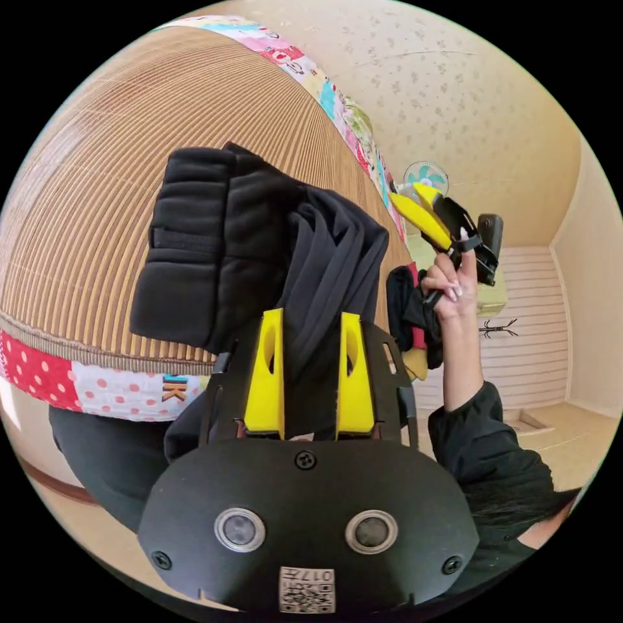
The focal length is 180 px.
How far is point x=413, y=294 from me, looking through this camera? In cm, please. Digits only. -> 64.2
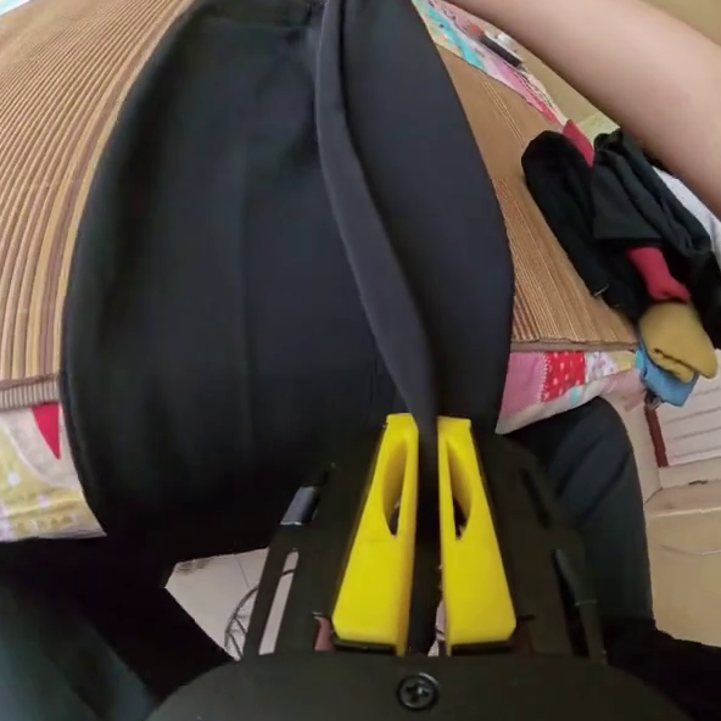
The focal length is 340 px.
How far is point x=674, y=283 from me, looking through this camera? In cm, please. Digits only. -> 44.0
